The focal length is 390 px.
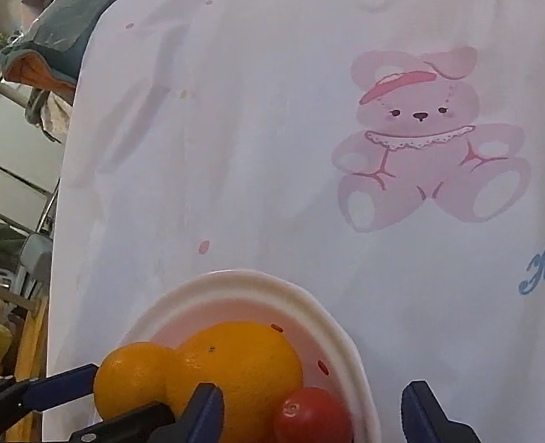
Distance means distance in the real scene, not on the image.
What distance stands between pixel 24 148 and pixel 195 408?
2653 millimetres

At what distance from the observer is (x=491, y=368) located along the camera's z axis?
0.423 ft

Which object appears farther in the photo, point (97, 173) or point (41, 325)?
point (41, 325)

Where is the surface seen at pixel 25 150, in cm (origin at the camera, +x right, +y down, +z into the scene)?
(-160.7, -53.5, 213.8)

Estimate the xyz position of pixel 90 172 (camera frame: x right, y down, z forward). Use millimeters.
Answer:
(-187, -56, 367)

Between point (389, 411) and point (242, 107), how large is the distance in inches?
9.95

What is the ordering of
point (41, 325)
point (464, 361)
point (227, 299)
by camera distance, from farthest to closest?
point (41, 325), point (227, 299), point (464, 361)

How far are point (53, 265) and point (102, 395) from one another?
246mm

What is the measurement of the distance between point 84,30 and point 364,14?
34.0 centimetres

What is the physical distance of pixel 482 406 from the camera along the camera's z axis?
12.3 cm

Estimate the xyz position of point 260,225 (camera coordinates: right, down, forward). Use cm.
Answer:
(-0.7, 0.2, 24.2)

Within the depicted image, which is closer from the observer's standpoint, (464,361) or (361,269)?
(464,361)

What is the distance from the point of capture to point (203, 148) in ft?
1.033

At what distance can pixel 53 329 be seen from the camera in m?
0.355

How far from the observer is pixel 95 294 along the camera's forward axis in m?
0.279

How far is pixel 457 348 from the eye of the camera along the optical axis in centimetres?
14.3

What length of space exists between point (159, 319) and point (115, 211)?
126 millimetres

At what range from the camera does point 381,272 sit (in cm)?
18.2

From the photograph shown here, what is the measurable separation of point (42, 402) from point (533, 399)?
0.848 feet

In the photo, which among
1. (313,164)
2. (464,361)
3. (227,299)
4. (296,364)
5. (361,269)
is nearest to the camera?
(464,361)

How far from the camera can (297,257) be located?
8.49 inches

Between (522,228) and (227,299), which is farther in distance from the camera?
(227,299)

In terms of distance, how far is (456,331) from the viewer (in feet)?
0.481
